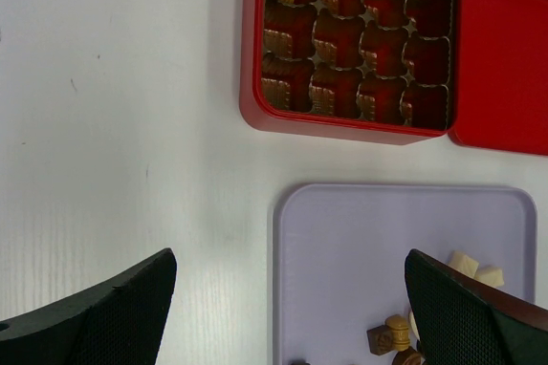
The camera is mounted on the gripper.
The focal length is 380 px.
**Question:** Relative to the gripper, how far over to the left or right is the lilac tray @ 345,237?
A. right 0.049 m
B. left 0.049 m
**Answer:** A

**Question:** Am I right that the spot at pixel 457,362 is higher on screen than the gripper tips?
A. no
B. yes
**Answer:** A

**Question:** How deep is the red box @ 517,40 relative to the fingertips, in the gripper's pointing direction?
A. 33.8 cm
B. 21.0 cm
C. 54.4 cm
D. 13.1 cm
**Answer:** A

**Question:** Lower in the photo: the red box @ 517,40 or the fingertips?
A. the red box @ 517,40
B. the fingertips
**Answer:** B

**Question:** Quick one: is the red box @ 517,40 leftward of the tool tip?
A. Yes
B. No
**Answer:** B

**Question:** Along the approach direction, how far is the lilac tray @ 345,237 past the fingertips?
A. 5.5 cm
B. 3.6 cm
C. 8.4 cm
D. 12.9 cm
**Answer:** D

